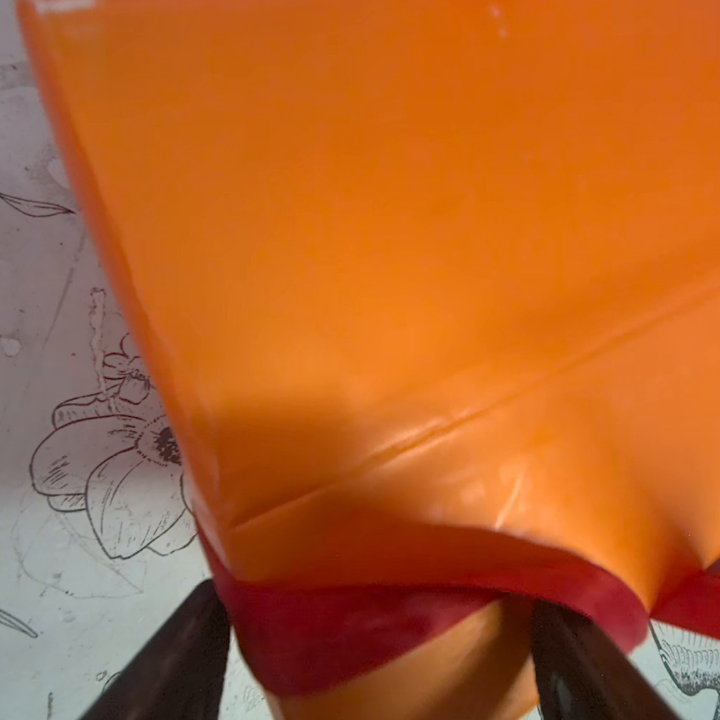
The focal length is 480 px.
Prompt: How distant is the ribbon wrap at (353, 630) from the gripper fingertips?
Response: 1.8 centimetres

